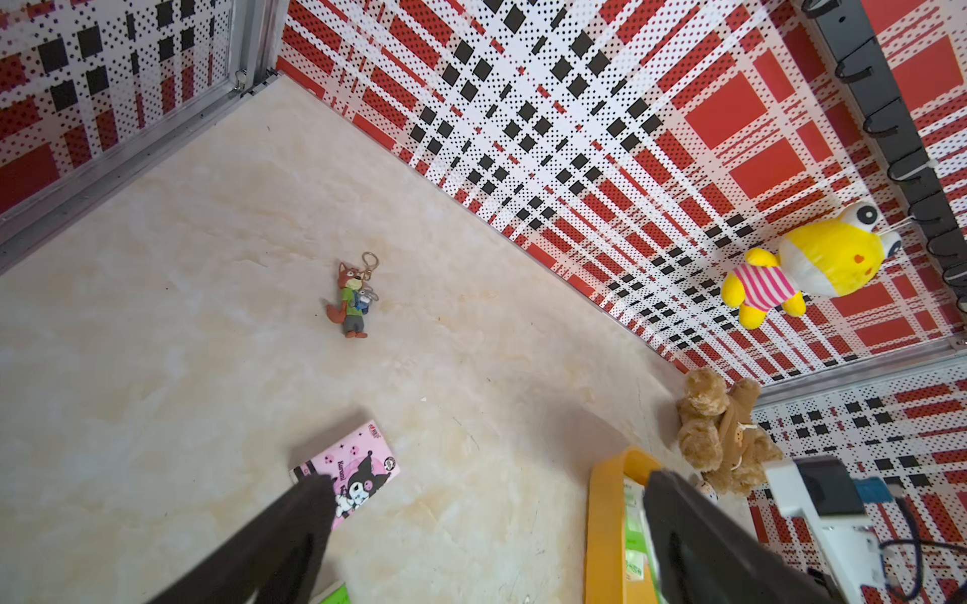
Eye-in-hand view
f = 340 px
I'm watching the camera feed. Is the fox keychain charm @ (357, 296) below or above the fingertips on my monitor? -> Above.
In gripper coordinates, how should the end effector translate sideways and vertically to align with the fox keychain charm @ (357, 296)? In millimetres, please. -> 141 mm left, 77 mm down.
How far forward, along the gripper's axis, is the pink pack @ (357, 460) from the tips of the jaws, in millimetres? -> 139 mm.
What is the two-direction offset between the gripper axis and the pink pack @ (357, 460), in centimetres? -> 11.2 cm left, 16.0 cm down.
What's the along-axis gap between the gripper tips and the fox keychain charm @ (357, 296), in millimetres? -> 266 mm.
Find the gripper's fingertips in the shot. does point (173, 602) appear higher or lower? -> Lower.
